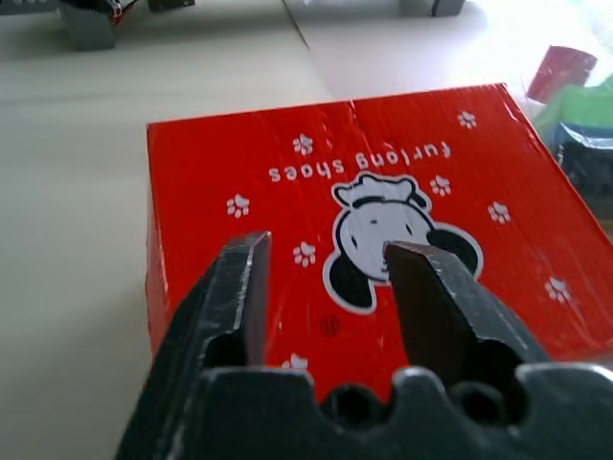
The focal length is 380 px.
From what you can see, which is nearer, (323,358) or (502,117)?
(323,358)

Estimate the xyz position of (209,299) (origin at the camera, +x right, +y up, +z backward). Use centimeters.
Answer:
(-1.7, -1.3, -6.8)

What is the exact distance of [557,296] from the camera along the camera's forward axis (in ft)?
0.524

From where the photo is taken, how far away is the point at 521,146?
196 millimetres

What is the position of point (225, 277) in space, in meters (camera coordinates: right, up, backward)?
(-0.015, -0.009, -0.074)

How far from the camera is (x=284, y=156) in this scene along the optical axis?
0.179 m

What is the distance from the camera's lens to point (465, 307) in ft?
0.224

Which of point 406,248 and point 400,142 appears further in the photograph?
point 400,142

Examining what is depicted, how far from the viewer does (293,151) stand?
7.11 inches

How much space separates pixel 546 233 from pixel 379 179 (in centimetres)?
8.0

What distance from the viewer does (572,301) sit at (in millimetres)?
159

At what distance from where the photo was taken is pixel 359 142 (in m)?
0.187

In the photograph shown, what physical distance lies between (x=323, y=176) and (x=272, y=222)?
3.4 cm

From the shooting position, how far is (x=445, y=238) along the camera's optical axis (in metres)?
0.168

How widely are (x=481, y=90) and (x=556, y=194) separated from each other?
0.232 feet

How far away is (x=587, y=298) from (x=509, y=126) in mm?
95

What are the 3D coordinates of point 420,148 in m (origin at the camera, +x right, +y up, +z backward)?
(0.058, 0.040, -0.190)

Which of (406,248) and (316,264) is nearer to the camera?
(406,248)

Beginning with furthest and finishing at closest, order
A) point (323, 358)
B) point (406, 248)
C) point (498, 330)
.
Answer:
point (323, 358) > point (406, 248) > point (498, 330)

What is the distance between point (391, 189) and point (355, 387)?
130mm

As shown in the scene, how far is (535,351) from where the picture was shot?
0.208 feet

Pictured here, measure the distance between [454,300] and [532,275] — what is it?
118mm

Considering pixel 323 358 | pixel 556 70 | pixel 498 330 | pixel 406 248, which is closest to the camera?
pixel 498 330
